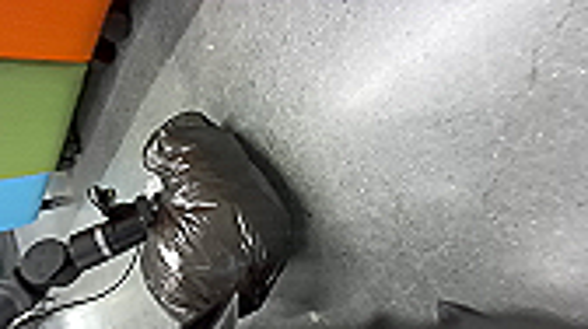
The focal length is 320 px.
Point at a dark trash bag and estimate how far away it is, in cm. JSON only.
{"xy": [215, 253], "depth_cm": 41.8}
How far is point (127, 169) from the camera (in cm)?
92.1
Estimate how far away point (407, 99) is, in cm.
36.5
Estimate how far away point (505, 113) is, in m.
0.305
